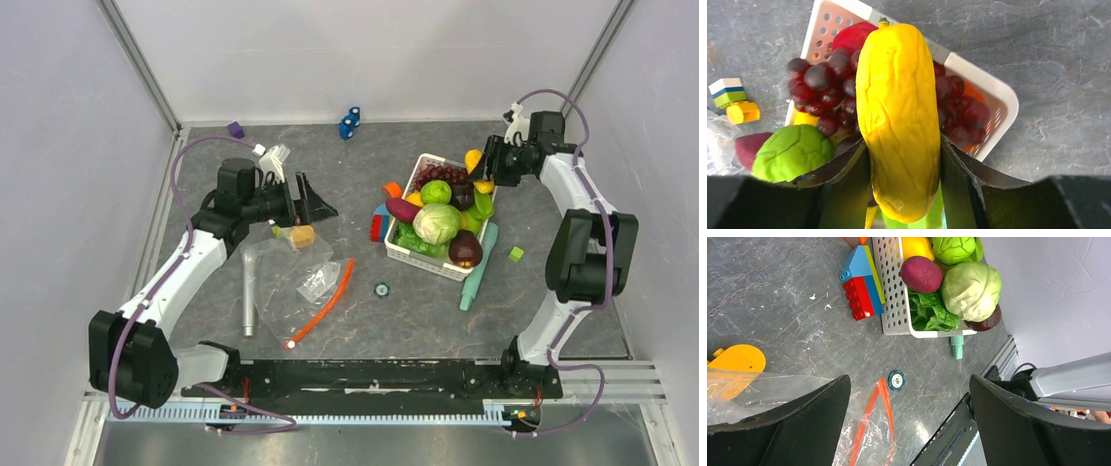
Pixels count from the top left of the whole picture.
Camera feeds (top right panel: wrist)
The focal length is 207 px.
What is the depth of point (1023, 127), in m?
0.218
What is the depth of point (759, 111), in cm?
43.3
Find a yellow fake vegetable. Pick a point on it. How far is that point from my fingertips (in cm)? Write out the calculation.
Where the fingertips would meet: at (905, 138), depth: about 15.0 cm
Yellow fake vegetable: at (898, 105), depth: about 10.8 cm
Ahead = object depth - fingertip depth = 10.8 - 15.0 = -4.2 cm
Right of the fingertips: about -0.3 cm
Down from the fingertips: about -2.2 cm
Straight-line distance = sqrt(ahead^2 + right^2 + down^2) = sqrt((-4.2)^2 + (-0.3)^2 + (-2.2)^2) = 4.8 cm
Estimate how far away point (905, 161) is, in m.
0.113
